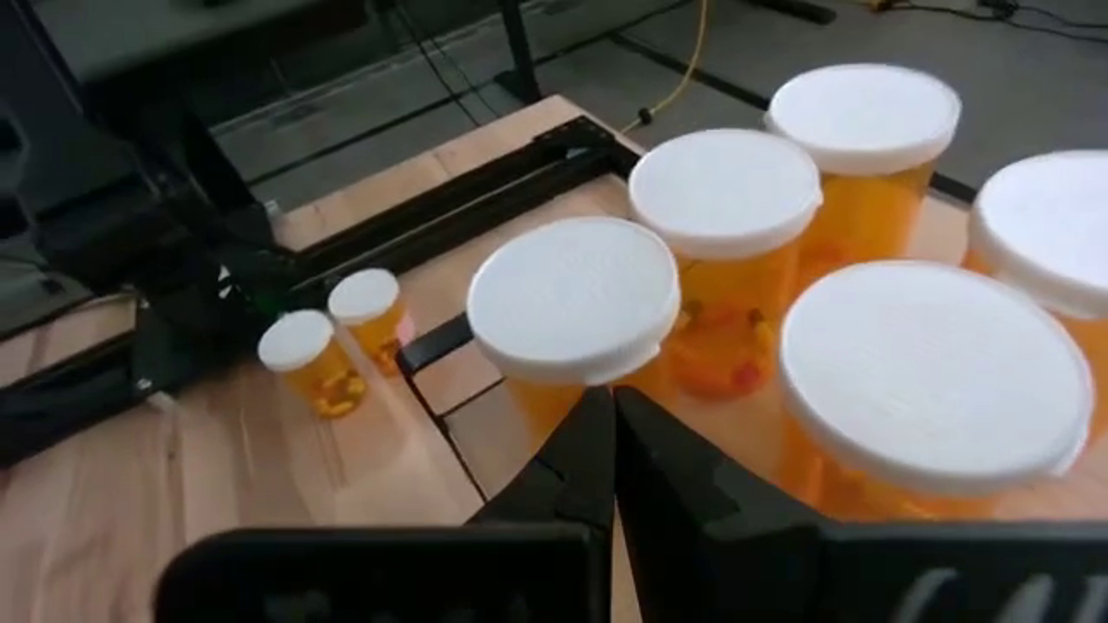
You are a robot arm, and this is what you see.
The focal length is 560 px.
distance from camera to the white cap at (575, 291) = 4.5 inches
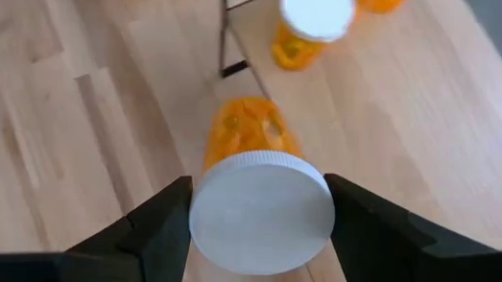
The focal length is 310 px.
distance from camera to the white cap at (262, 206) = 3.7 inches
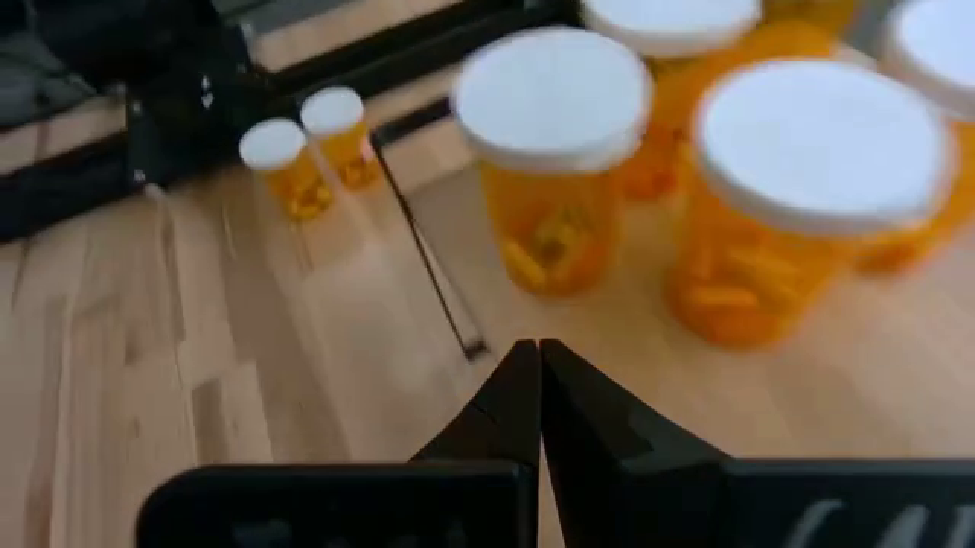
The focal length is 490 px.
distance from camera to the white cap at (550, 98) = 4.4 inches
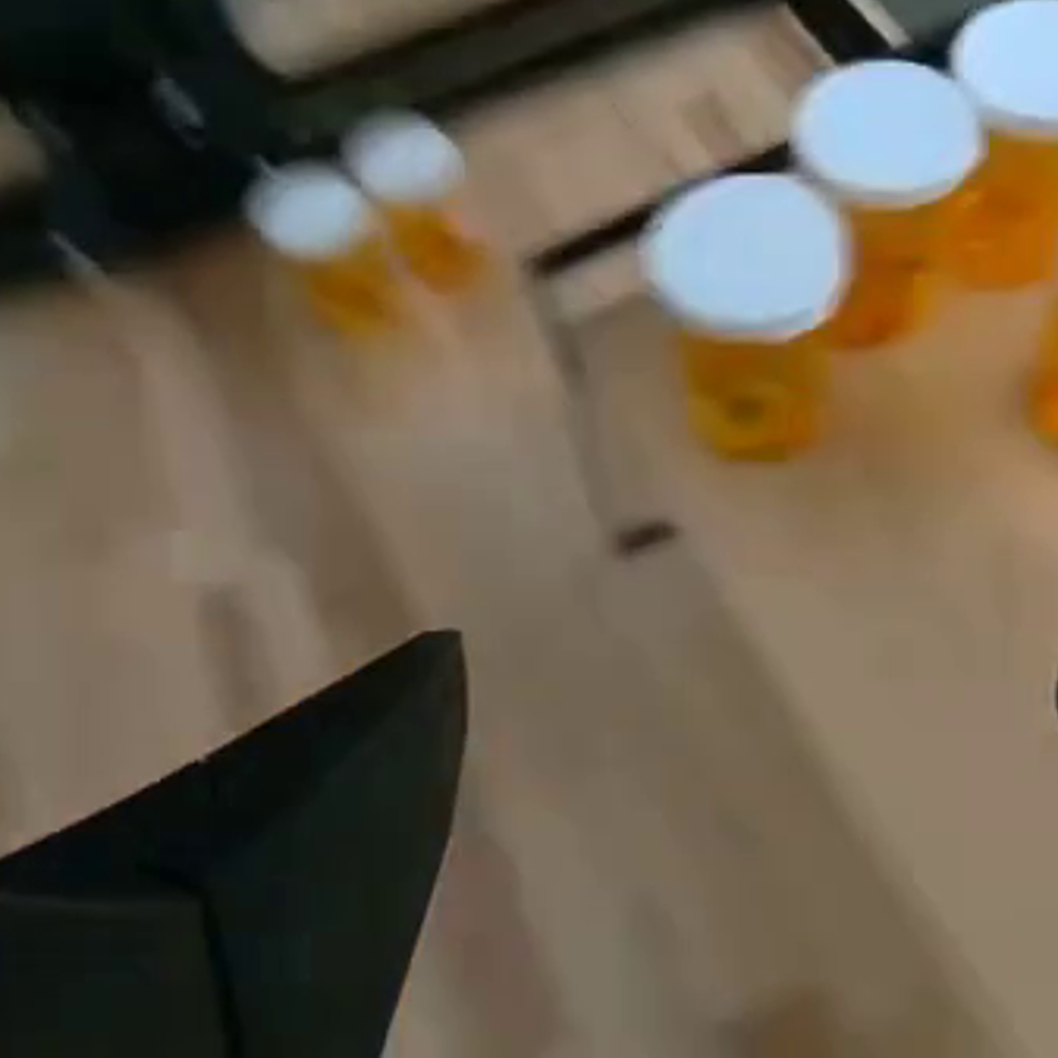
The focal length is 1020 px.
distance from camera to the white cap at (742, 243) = 9.0 inches
